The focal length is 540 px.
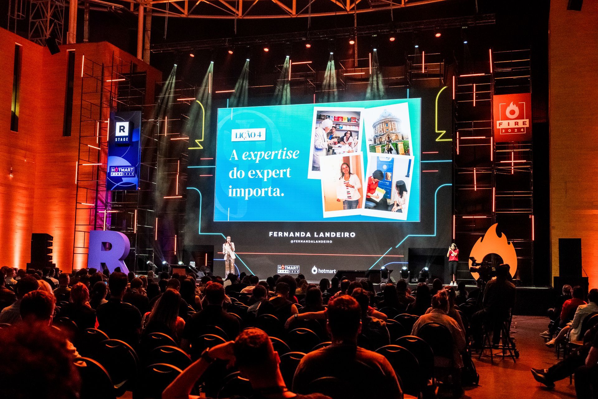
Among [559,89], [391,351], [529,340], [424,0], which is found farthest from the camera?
[424,0]

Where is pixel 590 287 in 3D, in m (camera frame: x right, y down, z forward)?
(7.77, 2.35, 14.43)

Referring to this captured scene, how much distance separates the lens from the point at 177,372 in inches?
108

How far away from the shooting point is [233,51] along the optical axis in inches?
766

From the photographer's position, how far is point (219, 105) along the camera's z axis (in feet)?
57.7

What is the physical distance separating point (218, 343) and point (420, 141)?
12.7 metres

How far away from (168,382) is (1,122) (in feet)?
55.0

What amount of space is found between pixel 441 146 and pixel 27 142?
522 inches

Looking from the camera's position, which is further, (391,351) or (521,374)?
(521,374)

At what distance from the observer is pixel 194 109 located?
18.1 m

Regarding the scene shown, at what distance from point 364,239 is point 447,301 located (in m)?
10.7

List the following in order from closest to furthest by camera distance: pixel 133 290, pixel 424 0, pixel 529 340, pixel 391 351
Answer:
pixel 391 351
pixel 133 290
pixel 529 340
pixel 424 0

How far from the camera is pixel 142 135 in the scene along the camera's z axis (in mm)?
18172

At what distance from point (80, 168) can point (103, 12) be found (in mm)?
6597

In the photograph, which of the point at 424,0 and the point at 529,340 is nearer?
the point at 529,340

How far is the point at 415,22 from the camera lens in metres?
16.1

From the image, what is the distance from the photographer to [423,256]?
15.9m

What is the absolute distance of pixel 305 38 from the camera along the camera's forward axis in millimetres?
17094

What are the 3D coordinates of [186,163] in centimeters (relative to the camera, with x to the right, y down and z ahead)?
(-392, -126, 1881)

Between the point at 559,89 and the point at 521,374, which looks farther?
the point at 559,89

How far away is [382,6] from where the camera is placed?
18.9m

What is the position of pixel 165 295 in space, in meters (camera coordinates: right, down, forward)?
(-1.06, 0.76, 4.31)

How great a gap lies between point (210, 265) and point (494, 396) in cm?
1378
